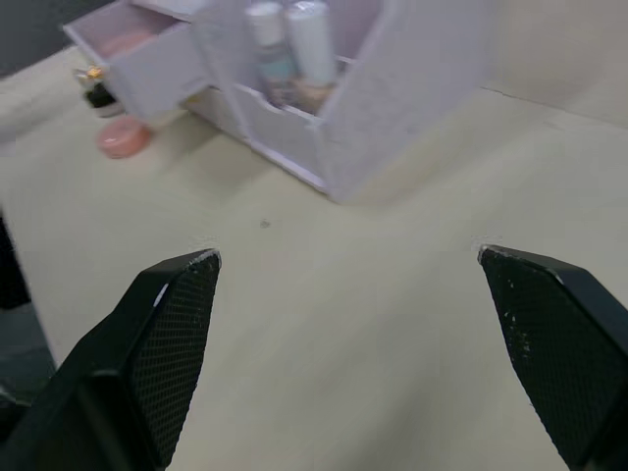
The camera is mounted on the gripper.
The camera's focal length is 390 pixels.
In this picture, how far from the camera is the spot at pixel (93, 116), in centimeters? 48.9 cm
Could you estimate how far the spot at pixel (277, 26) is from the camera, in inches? 9.9 in
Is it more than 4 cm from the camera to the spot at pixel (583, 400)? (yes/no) yes
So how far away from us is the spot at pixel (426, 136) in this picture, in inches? 12.1 in
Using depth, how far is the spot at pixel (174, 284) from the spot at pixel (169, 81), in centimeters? 26.1 cm
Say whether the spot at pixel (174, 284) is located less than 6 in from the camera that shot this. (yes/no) yes
